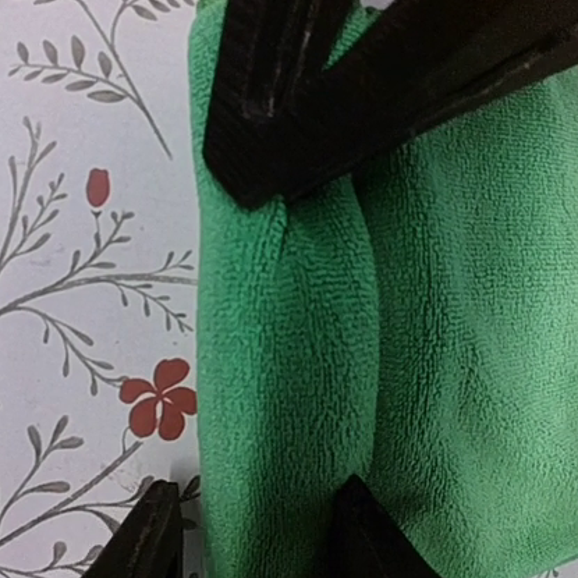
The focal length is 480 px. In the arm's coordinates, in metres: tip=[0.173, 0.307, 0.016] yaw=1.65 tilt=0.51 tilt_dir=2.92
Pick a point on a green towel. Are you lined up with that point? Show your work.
Green towel: pixel (457, 327)
Going straight down, the gripper lands at: (253, 498)
Gap right in the picture ≈ 0.045 m
Gap up in the picture ≈ 0.036 m
Picture right, in the arm's axes = (cos(yaw), sin(yaw)) = (cos(1.65), sin(1.65)) = (-0.079, 0.997)
Picture up, in the arm's axes = (-sin(yaw), cos(yaw)) = (-0.997, -0.079)
Move = gap right × picture right + gap up × picture up = 0.045 × (-0.079, 0.997) + 0.036 × (-0.997, -0.079) = (-0.039, 0.042) m
New position = tip + move = (0.173, 0.307) + (-0.039, 0.042) = (0.134, 0.349) m
Distance to move = √((-0.039)² + 0.042²) = 0.057 m
Lined up (within 0.02 m)? 0.057 ≥ 0.02, so no
